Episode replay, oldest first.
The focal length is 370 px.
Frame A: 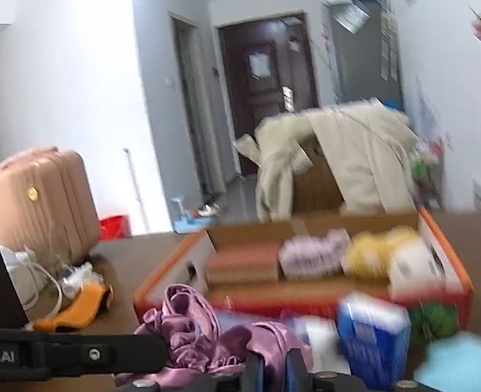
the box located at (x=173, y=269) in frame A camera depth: 1.4 feet
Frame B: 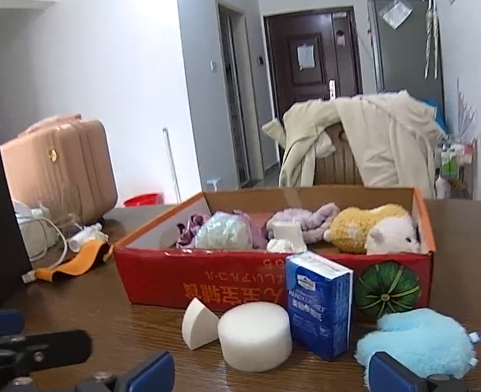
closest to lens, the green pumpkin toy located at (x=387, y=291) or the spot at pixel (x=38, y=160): The green pumpkin toy located at (x=387, y=291)
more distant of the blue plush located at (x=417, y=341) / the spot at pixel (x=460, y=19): The spot at pixel (x=460, y=19)
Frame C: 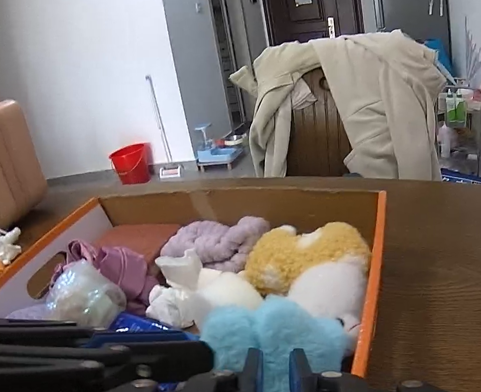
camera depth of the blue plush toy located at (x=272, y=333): 0.5 feet
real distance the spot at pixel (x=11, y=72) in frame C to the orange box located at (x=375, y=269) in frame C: 13.2 feet
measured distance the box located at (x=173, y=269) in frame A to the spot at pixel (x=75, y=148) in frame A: 9.5 feet
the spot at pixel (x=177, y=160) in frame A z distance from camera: 10.6 feet
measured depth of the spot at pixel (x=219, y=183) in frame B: 10.4 feet
